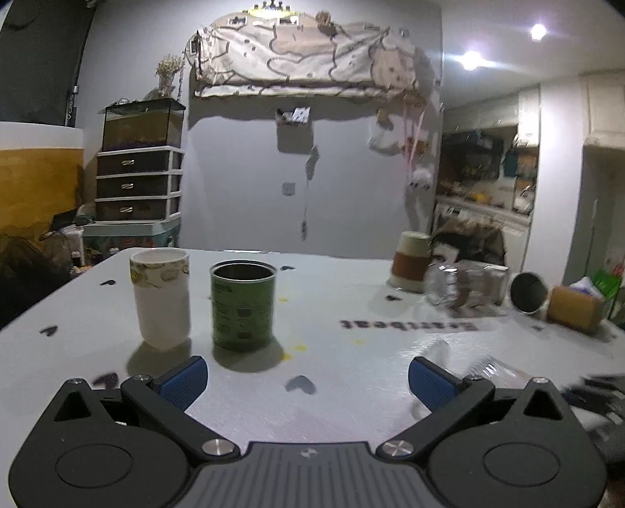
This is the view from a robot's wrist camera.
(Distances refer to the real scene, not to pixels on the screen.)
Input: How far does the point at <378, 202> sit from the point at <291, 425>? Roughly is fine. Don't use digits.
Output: One hundred twenty centimetres
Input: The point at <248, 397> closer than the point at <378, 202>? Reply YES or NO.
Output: YES
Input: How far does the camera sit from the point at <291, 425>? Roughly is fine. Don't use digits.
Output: Twenty-two centimetres
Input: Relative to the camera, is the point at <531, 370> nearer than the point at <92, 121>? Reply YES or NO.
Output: YES
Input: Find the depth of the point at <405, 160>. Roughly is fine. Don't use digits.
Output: One hundred twenty-seven centimetres
